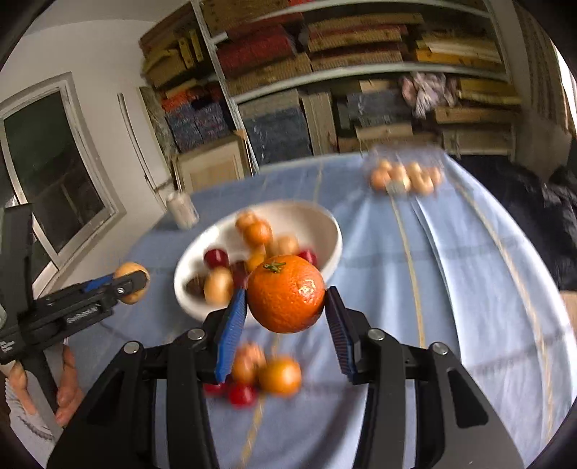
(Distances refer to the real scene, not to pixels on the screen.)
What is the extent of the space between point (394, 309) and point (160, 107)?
1.92m

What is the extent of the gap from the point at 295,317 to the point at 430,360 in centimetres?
6.7

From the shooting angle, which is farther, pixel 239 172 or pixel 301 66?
pixel 239 172

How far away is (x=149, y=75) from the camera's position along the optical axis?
1.14m

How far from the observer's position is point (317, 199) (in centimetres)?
45.3

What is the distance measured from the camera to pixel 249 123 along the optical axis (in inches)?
50.46

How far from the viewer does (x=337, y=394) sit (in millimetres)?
160

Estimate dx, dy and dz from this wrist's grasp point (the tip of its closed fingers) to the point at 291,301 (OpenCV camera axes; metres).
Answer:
(0.002, -0.006, -0.024)

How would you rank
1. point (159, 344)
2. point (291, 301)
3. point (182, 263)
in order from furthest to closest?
point (182, 263) → point (159, 344) → point (291, 301)

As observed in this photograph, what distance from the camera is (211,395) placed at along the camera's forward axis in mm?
183

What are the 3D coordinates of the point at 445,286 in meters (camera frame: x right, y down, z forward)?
(0.187, 0.057, 0.205)

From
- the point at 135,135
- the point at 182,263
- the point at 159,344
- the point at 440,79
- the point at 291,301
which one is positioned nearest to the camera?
the point at 291,301

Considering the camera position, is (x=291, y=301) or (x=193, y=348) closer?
(x=193, y=348)

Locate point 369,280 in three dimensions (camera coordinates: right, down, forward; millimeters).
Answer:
(103, 52, 255)

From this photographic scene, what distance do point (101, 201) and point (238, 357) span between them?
1.52 metres

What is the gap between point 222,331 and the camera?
82 millimetres

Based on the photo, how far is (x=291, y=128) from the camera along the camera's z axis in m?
1.25

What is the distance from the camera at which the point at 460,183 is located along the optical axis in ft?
1.12

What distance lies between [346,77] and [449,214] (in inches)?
46.70

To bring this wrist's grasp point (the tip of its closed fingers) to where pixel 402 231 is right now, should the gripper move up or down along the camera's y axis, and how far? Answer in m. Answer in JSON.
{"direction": "up", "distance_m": 0.047}

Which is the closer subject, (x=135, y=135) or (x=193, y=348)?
(x=193, y=348)

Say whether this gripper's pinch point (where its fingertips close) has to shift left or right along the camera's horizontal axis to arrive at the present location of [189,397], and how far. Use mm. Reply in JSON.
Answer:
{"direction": "left", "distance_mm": 29}

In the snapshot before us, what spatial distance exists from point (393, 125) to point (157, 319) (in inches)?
53.53

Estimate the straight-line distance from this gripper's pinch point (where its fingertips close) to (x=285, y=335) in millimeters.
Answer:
121

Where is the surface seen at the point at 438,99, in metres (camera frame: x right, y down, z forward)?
(0.824, -0.743, 0.801)

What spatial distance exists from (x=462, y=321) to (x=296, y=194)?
0.41 meters

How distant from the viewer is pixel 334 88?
1.11 meters
